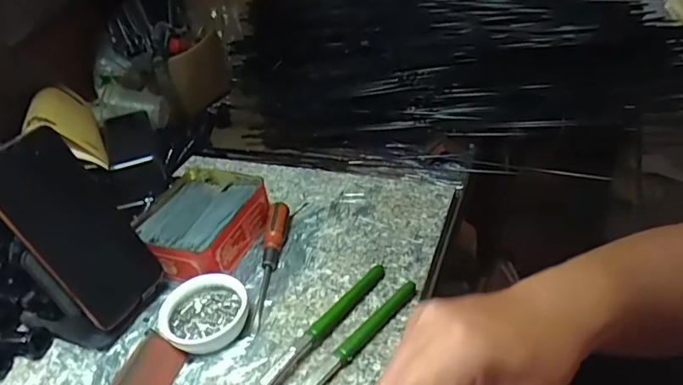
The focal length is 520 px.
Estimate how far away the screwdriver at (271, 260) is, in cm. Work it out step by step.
Edge pixels: (283, 202), (253, 332)
Real size across the view ≈ 12.7 cm
Size in pixels = √((283 - 253)² + (332 - 202)²) = 133 px
Depth = focal length × real size / size in pixels = 520 × 12.7 / 133 = 49.7 cm
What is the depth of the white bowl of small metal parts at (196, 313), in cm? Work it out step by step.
Edge pixels: (158, 313), (248, 313)
Real size across the view ≈ 7.7 cm
Size in pixels = 248 - 158 = 90 px
Depth = focal length × real size / size in pixels = 520 × 7.7 / 90 = 44.5 cm
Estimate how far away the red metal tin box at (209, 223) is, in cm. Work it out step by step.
Edge pixels: (131, 223), (265, 223)
Real size across the view ≈ 14.0 cm
Size in pixels = 265 - 131 = 134 px
Depth = focal length × real size / size in pixels = 520 × 14.0 / 134 = 54.3 cm
